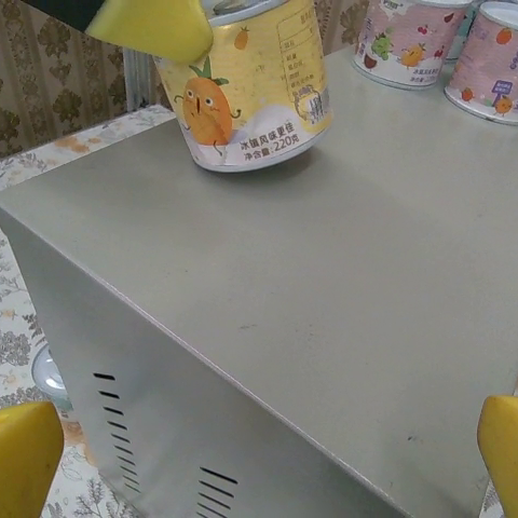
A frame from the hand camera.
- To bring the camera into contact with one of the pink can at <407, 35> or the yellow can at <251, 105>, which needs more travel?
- the pink can
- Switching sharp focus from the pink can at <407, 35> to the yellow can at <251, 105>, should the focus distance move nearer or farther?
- nearer
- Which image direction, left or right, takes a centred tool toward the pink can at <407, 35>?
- right
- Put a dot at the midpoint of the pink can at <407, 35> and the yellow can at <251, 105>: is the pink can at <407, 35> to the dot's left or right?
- right
